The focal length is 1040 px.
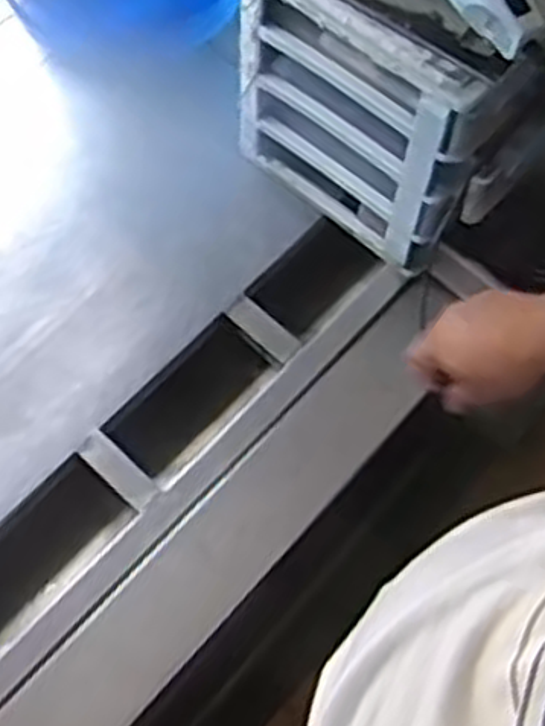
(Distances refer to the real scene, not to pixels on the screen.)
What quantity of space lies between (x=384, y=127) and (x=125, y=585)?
42.5cm

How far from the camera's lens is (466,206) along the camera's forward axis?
2.689 ft

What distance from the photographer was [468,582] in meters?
0.463

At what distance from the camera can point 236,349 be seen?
984 mm

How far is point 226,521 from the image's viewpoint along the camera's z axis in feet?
2.841

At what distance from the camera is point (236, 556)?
85.6 cm

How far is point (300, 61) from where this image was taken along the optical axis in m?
0.842

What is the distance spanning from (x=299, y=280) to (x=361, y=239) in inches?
2.82

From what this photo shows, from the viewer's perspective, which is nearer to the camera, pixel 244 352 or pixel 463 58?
pixel 463 58

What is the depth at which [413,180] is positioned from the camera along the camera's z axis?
0.855 m

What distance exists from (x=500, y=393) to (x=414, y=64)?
24.6cm

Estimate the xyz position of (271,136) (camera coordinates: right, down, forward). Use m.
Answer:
(-0.001, -0.212, 0.954)

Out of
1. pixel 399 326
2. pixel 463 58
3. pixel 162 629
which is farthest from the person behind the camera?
pixel 399 326

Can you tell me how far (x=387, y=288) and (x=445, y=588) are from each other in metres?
0.536

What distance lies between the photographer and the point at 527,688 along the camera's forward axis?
0.396 metres

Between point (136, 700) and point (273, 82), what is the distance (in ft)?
1.693

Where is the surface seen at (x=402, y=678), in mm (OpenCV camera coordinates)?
(54, 129, 449)

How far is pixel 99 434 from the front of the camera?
35.94 inches

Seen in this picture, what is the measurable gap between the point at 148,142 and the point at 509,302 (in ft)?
1.558

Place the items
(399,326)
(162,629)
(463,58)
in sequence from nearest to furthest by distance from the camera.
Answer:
(463,58)
(162,629)
(399,326)

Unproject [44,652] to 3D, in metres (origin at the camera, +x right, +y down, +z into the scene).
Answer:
(-0.181, 0.227, 0.865)
